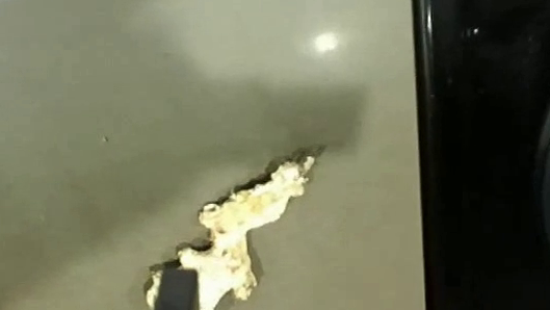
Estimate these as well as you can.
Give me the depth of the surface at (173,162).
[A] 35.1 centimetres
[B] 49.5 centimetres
[A] 35.1 centimetres

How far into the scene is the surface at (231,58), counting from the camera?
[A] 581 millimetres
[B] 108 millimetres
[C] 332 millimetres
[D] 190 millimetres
[C] 332 millimetres

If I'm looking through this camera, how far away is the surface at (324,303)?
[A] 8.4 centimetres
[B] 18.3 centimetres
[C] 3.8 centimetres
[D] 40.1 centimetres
[D] 40.1 centimetres

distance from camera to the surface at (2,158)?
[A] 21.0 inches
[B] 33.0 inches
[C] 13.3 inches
[C] 13.3 inches

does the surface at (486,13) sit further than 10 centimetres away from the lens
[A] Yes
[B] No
[A] Yes

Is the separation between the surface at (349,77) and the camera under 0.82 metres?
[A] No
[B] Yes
[B] Yes

